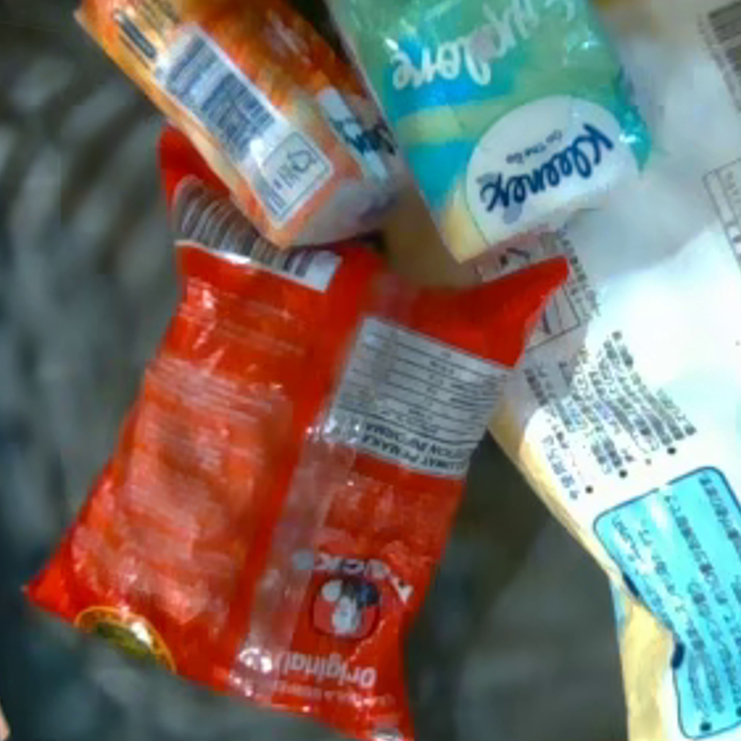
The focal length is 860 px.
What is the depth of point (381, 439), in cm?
19.9
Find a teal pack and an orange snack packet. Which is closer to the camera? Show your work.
Teal pack: at (465, 17), depth ≈ 18.0 cm
Orange snack packet: at (243, 560), depth ≈ 20.5 cm
Comparison: 18.0 < 20.5
Closer to the camera: teal pack
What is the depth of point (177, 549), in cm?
20.4
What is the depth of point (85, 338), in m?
0.243
